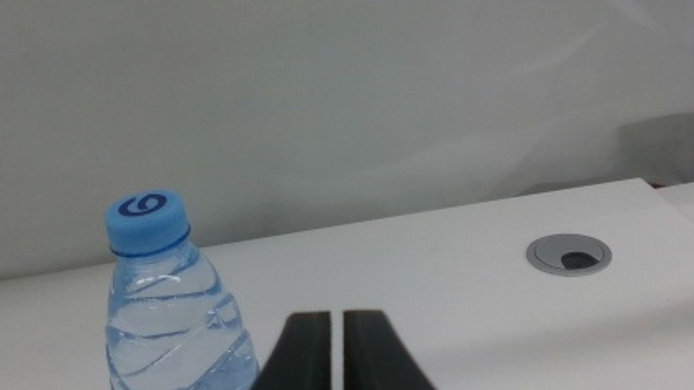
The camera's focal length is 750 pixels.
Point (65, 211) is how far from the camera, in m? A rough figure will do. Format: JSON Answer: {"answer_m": 0.59}
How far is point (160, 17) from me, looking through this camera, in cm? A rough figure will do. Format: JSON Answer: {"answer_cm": 54}
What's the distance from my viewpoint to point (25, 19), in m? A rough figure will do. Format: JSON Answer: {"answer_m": 0.52}
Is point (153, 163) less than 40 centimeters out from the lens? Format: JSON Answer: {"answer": false}
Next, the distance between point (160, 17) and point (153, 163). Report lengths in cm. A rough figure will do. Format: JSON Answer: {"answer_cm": 12}
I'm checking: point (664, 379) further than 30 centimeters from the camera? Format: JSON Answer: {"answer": true}
